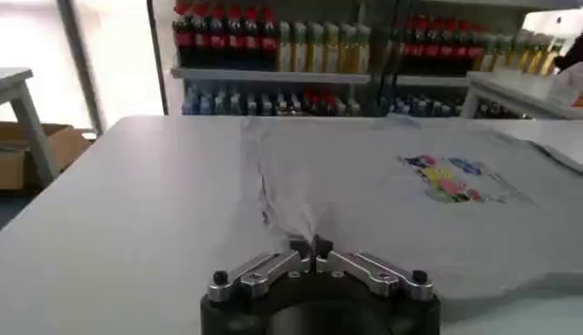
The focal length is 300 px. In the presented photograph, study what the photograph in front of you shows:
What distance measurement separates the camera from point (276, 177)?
1.446ft

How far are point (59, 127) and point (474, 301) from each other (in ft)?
7.518

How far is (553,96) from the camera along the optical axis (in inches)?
39.18

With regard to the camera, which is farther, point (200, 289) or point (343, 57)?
point (343, 57)

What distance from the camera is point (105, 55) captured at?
1789 mm

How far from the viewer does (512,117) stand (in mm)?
1580

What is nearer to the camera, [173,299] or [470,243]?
[173,299]

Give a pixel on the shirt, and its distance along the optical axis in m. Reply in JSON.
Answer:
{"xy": [410, 209], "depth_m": 0.391}

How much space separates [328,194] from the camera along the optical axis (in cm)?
41.2

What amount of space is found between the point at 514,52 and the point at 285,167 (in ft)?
5.111

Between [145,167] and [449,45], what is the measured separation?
1458 mm

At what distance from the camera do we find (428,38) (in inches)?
53.89

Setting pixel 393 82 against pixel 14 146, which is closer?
pixel 393 82

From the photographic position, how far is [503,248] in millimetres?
333

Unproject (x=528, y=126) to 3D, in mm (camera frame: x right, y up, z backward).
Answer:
(562, 106, -708)

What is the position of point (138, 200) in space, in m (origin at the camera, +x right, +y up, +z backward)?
(-0.195, -0.037, -0.379)

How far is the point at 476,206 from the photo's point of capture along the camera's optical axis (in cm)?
40.4

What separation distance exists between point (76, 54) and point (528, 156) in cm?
215.8
